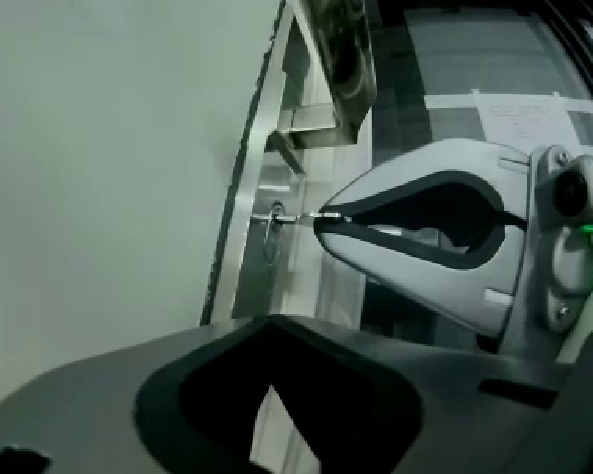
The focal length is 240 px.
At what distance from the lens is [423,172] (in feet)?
0.382

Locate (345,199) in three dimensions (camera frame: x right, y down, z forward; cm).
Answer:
(2.7, -2.0, 12.9)

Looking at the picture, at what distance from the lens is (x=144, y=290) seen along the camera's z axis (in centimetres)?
7.5

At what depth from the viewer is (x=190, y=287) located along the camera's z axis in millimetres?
97

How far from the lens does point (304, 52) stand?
7.15 inches

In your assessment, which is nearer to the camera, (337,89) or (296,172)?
(337,89)

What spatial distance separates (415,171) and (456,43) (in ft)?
3.099

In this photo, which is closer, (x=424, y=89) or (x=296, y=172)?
(x=296, y=172)

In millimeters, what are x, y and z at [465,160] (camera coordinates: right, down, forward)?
(91, -38, 109)

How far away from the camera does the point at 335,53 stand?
8.3 centimetres

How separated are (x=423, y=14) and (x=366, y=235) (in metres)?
1.142

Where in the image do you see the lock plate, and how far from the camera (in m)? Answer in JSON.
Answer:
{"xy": [265, 213], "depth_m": 0.131}

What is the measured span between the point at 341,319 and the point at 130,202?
0.199 metres

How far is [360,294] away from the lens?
25.4cm

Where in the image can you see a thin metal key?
(307, 216)

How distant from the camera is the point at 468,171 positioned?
10.8cm

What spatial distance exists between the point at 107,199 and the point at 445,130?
75.0cm

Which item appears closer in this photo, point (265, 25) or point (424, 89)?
point (265, 25)

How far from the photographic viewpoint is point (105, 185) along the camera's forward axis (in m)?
0.057
